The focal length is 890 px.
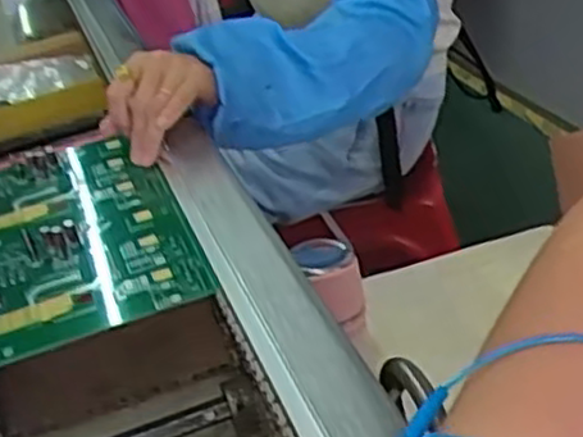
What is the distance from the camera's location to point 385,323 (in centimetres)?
81.4

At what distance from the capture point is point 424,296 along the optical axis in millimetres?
851

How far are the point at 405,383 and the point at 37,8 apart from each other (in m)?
1.24

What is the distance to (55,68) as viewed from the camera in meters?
1.22

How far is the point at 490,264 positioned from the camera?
0.88 m

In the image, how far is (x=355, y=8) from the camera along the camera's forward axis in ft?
2.71

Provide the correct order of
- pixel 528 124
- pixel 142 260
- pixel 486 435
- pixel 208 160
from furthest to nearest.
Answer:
pixel 528 124
pixel 208 160
pixel 142 260
pixel 486 435

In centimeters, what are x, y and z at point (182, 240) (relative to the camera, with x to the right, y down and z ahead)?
(-7.5, 1.5, 60.9)

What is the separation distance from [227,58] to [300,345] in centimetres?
34.6

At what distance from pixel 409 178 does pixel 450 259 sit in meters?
0.36

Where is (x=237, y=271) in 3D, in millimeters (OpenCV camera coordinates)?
(-33, 32, 543)

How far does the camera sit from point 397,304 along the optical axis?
0.84 meters

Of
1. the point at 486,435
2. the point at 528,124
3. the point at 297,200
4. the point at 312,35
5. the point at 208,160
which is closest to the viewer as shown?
the point at 486,435

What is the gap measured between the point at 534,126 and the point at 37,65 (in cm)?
136.5

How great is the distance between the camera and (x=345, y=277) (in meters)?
0.68

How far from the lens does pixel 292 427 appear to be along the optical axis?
1.437 ft

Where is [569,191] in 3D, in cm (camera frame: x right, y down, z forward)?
(37.4, -3.6, 118.7)

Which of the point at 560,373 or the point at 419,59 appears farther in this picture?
the point at 419,59

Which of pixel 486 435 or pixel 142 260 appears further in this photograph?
pixel 142 260

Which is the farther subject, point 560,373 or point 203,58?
point 203,58

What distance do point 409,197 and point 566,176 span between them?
21.7cm

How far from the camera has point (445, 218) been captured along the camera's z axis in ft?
4.22

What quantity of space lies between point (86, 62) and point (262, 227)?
751 mm
